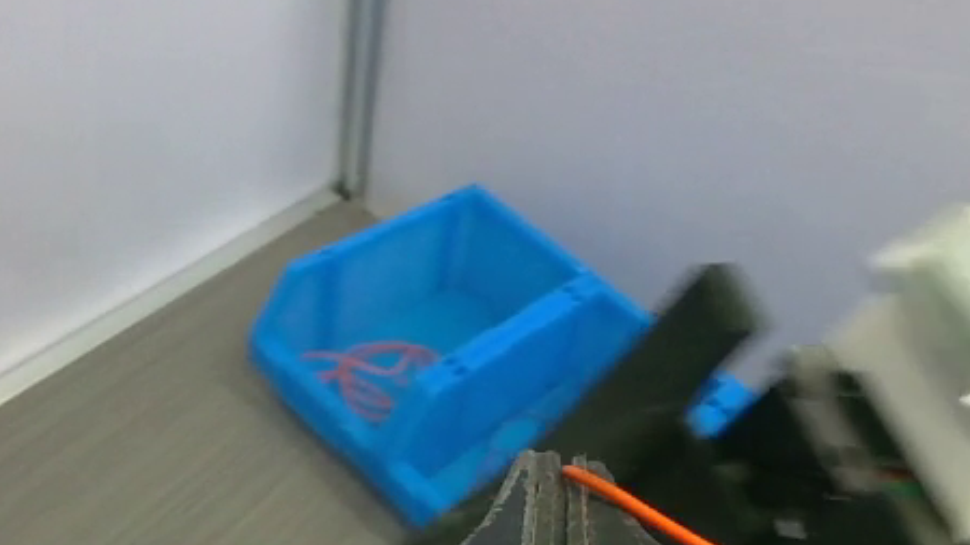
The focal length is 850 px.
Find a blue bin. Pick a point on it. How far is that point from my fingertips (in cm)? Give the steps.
Where the fingertips would meet: pixel (562, 470), depth ≈ 14.9 cm
Blue bin: pixel (509, 328), depth ≈ 64.9 cm
Ahead = object depth - fingertip depth = 64.9 - 14.9 = 50.0 cm
Right of the fingertips ≈ -5.2 cm
Down from the fingertips ≈ -4.7 cm
Total distance = sqrt(ahead^2 + right^2 + down^2) = sqrt(50.0^2 + (-5.2)^2 + (-4.7)^2) = 50.5 cm
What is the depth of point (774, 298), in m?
0.755
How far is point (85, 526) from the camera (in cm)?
57.3
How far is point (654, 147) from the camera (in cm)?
73.4
